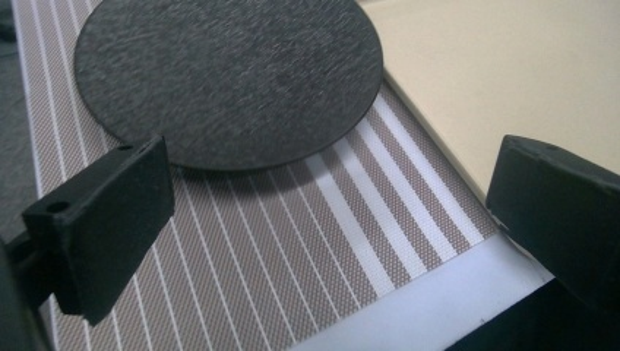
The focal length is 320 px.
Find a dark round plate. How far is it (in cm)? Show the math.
Pixel: (240, 76)
Edges: (78, 85), (379, 85)
Size in the image = 379 − 78 = 301 px
Physical size ≈ 19.4 cm
Depth = focal length × physical size ÷ size in the image = 320 × 19.4 ÷ 301 = 20.6 cm
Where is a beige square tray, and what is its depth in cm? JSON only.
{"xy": [502, 66], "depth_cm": 26.9}
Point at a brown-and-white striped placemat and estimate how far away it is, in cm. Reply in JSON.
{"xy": [290, 243], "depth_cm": 18.5}
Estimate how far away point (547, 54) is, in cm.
28.1
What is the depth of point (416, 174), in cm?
21.5
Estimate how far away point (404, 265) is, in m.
0.185
